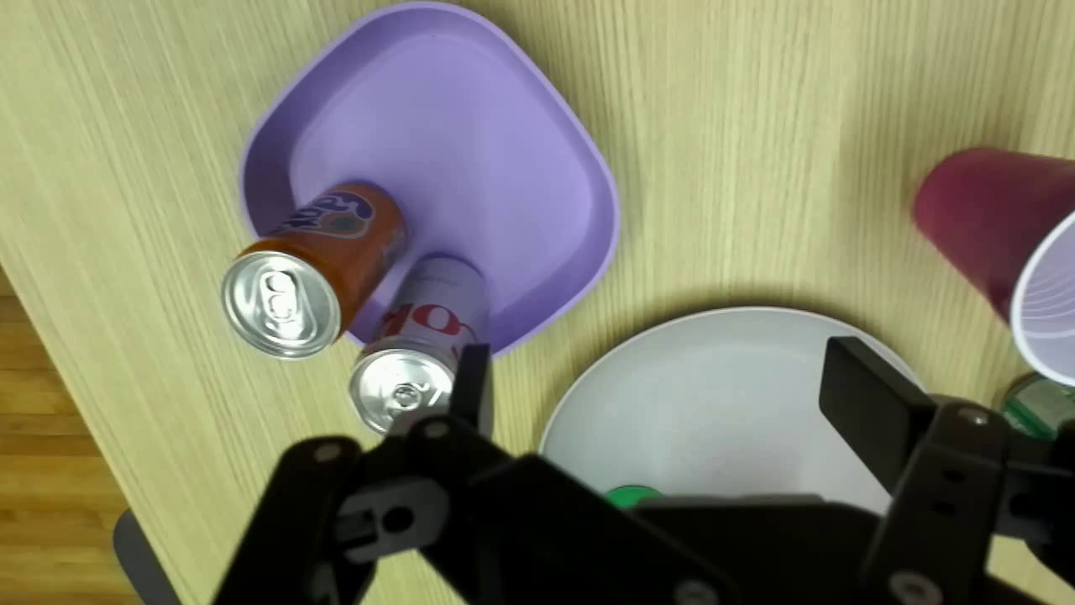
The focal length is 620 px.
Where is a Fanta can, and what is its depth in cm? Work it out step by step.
Location: (304, 278)
Opposite edges: (282, 222), (353, 317)
Span in the image = sqrt((353 - 282)^2 + (317 - 222)^2) = 119 px
Real span: about 5.5 cm
Depth = focal length * real span / span in the image = 620 * 5.5 / 119 = 28.7 cm
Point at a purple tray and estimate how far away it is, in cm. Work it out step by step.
Location: (423, 112)
Opposite edges: (313, 60), (554, 319)
Span in the image = sqrt((554 - 313)^2 + (319 - 60)^2) = 354 px
Real span: about 19.0 cm
Depth = focal length * real span / span in the image = 620 * 19.0 / 354 = 33.3 cm
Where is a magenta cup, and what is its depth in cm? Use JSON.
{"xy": [994, 202], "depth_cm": 27.9}
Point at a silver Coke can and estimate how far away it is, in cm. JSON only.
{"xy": [434, 320], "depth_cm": 30.8}
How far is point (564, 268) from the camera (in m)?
0.369
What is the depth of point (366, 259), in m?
0.299
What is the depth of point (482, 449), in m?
0.110
